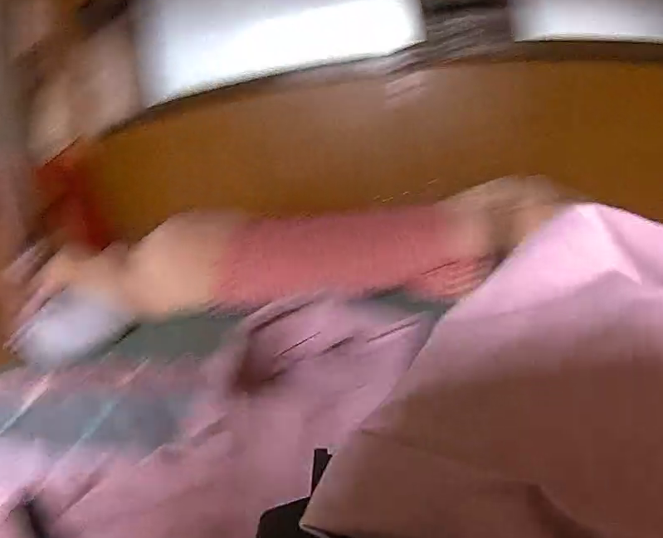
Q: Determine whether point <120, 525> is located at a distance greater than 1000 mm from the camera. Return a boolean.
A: False
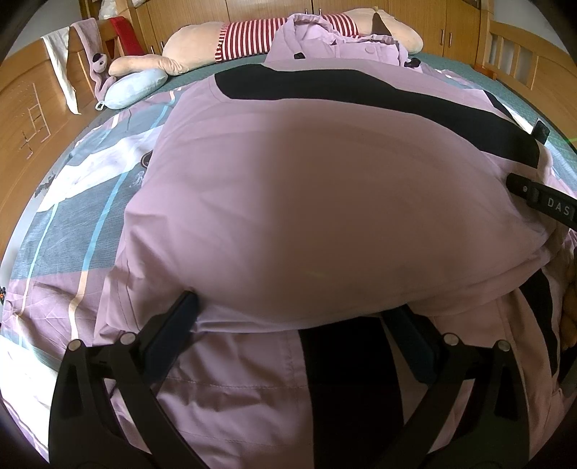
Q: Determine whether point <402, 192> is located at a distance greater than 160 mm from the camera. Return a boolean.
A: False
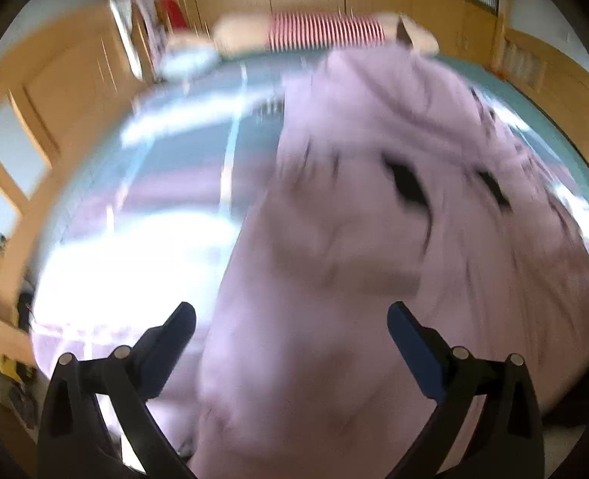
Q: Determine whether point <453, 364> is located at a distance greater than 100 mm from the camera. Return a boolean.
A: False
